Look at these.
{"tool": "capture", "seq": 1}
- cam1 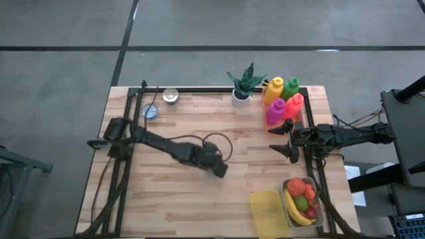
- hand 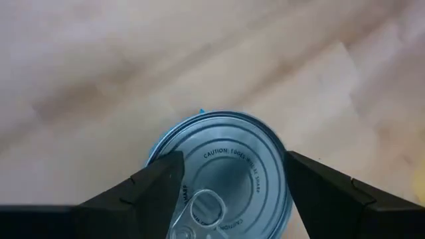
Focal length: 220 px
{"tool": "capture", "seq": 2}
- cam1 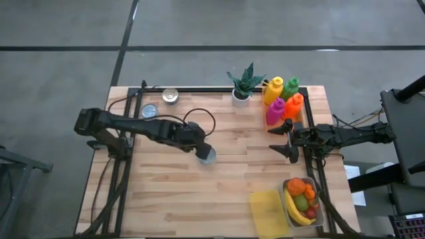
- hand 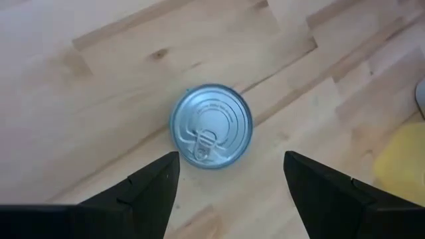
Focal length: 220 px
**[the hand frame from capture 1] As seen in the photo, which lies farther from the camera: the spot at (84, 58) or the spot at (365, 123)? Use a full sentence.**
Between the spot at (84, 58) and the spot at (365, 123), the one lying at greater depth is the spot at (365, 123).

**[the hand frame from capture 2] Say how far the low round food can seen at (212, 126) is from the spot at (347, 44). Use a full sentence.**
The vector from the low round food can seen at (212, 126) to the spot at (347, 44) has a length of 250 millimeters.

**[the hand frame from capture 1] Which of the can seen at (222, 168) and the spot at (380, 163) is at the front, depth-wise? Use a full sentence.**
Between the can seen at (222, 168) and the spot at (380, 163), the one more in the foreground is the can seen at (222, 168).

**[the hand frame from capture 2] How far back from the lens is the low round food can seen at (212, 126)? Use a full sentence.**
The camera sees the low round food can seen at (212, 126) at a depth of 216 millimeters.

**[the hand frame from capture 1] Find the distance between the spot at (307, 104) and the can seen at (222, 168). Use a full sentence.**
Measured point to point, the spot at (307, 104) and the can seen at (222, 168) are 77 millimeters apart.

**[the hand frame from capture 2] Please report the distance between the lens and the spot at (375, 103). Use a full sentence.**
In camera coordinates, the spot at (375, 103) has a depth of 332 millimeters.

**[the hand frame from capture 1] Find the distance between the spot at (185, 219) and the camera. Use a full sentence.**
Seen from the camera, the spot at (185, 219) lies at a depth of 110 millimeters.

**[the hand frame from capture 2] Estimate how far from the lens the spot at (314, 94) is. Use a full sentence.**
The spot at (314, 94) sits 295 millimeters from the camera.

